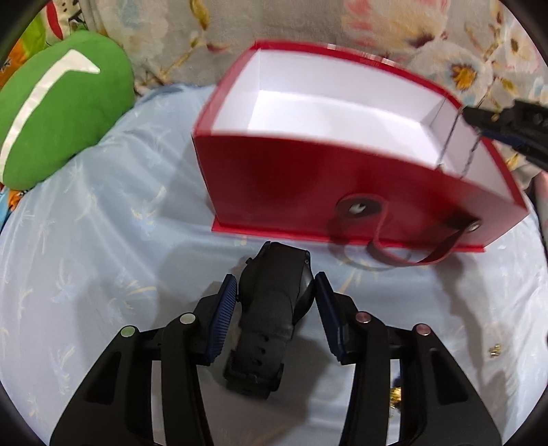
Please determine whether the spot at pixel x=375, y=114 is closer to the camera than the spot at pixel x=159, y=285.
Nope
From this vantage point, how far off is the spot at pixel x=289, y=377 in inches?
4.0
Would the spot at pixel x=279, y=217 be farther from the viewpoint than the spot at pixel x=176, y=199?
Nope
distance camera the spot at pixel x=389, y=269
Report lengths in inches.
5.9
